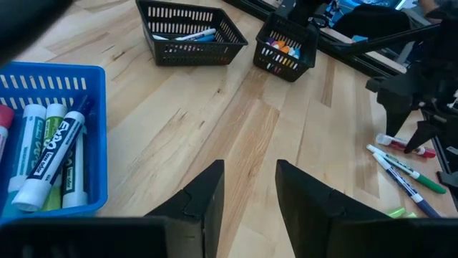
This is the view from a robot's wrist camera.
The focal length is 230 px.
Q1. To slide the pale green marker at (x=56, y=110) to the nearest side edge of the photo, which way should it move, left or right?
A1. Left.

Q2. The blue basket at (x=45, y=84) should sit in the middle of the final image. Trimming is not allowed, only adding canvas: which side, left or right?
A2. Left.

